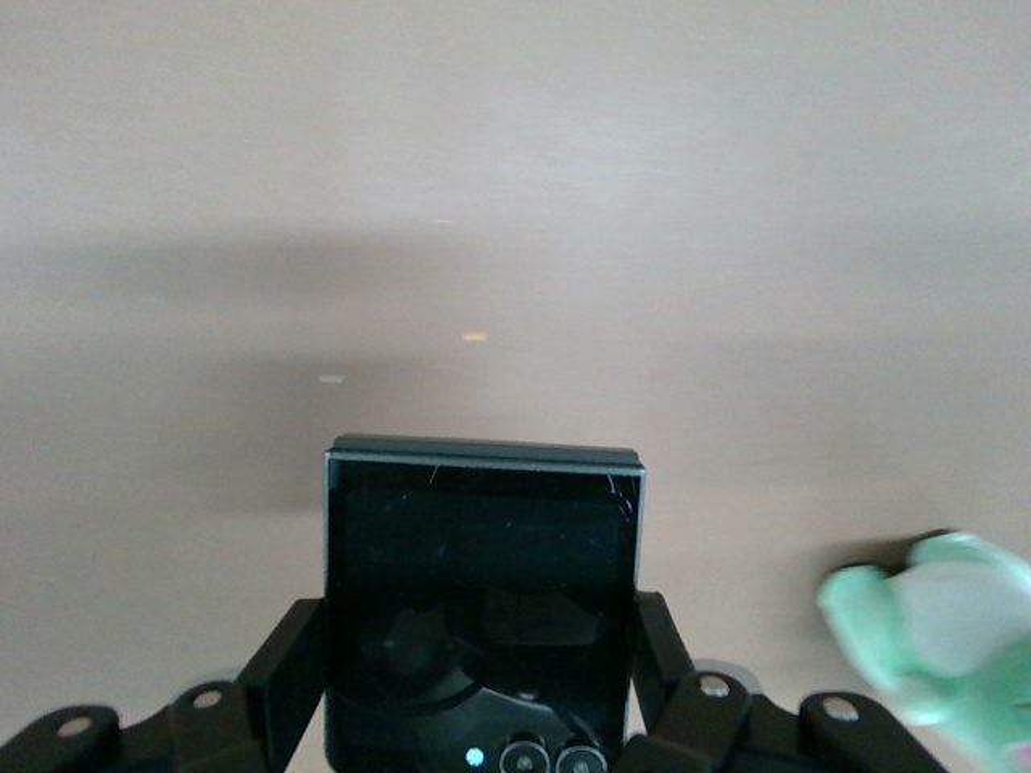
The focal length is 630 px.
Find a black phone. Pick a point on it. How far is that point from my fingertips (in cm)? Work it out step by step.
Where the fingertips would meet: pixel (478, 615), depth ≈ 16.4 cm
Black phone: pixel (480, 559), depth ≈ 14.2 cm
Forward = object depth - fingertip depth = 14.2 - 16.4 = -2.2 cm
Right of the fingertips ≈ 0.2 cm
Down from the fingertips ≈ -2.1 cm
Total distance = sqrt(forward^2 + right^2 + down^2) = sqrt((-2.2)^2 + 0.2^2 + (-2.1)^2) = 3.0 cm
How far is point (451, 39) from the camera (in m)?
0.304
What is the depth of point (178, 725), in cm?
10.1
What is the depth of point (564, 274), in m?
0.339
